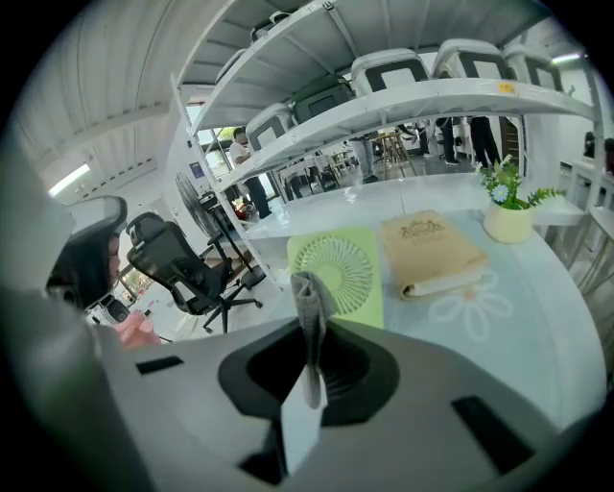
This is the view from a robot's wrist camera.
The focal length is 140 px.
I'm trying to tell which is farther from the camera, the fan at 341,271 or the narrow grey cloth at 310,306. Probably the fan.
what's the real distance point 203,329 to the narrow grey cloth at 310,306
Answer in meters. They're about 1.88 m apart.
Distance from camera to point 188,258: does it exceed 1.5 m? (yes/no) no
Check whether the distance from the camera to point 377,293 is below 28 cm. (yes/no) yes
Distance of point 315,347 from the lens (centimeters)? The camera is 9 cm from point 315,347.
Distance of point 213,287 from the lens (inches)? It's roughly 37 in from the lens.
